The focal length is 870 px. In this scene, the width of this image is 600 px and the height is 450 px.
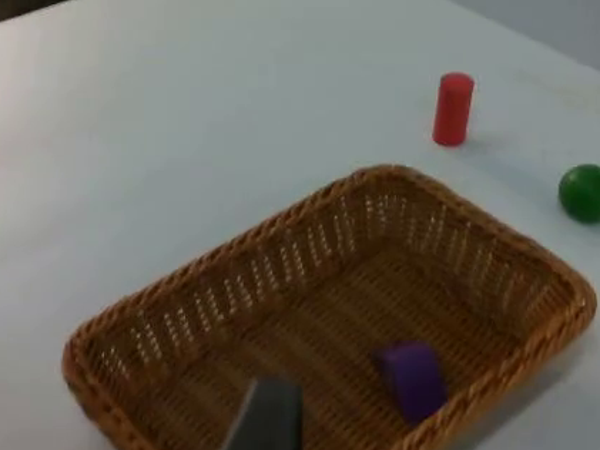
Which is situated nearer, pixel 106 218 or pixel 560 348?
pixel 560 348

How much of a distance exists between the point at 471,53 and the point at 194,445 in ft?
1.80

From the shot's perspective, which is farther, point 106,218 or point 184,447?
point 106,218

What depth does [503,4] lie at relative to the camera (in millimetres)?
944

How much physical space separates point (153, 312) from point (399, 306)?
0.18 meters

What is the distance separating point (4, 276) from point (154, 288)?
0.16 m

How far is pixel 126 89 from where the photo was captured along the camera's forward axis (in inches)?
33.26

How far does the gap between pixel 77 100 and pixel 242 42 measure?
0.635 ft

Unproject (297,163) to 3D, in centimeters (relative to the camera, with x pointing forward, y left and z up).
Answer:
(75.5, 0.2, 5.4)

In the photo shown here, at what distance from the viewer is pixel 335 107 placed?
2.709 feet

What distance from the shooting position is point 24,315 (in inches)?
24.17

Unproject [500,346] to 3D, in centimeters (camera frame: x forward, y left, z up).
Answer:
(58.7, -13.4, -8.1)

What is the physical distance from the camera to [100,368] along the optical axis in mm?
524

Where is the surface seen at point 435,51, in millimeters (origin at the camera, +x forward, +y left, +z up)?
(909, -141, 182)

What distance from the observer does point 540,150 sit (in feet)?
2.54

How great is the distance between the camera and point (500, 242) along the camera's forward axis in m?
0.59

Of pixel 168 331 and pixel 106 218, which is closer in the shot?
pixel 168 331

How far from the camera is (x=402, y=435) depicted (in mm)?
530

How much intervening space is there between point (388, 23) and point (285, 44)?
12.3 centimetres

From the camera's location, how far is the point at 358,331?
0.59m

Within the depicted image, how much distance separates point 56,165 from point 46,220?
0.237 feet

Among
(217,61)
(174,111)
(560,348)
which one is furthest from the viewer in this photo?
(217,61)

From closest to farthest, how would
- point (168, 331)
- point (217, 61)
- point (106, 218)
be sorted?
point (168, 331) < point (106, 218) < point (217, 61)
